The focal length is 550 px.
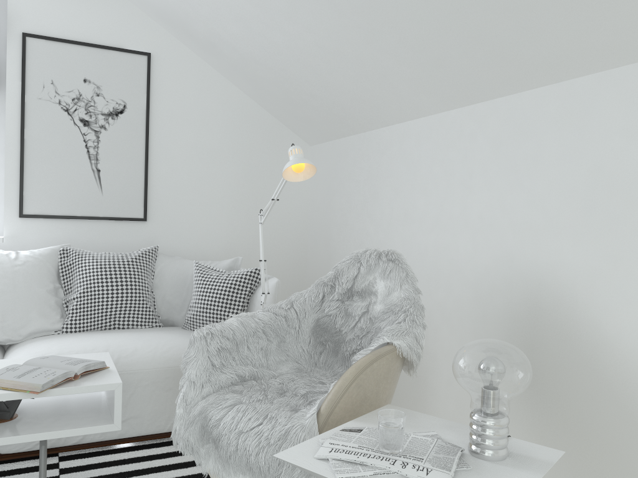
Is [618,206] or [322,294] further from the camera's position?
[322,294]

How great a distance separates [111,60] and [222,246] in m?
1.36

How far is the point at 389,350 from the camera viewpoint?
5.67 feet

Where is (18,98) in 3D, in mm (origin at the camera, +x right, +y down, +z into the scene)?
(-1746, -816, 3210)

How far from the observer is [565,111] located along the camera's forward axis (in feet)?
6.73

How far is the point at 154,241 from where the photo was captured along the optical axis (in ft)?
11.8

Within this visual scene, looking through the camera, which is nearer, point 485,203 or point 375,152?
point 485,203

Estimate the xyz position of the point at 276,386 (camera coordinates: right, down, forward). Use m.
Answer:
(-0.15, 0.51, 1.93)

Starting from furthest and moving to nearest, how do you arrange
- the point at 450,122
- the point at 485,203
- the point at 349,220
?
the point at 349,220 > the point at 450,122 > the point at 485,203

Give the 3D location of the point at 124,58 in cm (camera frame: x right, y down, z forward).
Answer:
(-121, -113, 345)

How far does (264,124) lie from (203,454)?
8.47 ft

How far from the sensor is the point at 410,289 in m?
2.09

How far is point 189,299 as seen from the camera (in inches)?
123

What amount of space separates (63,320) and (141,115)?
1.39 meters

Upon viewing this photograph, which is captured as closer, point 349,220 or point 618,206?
point 618,206

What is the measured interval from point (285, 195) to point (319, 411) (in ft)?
8.31

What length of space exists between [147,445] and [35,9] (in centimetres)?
255

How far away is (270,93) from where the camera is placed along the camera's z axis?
3.58 m

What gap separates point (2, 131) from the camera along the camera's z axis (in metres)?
3.30

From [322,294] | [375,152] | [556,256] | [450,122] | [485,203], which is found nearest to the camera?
[556,256]

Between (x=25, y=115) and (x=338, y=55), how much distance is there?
1.88m

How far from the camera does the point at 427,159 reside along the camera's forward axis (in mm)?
2793

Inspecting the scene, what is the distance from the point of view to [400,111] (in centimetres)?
290
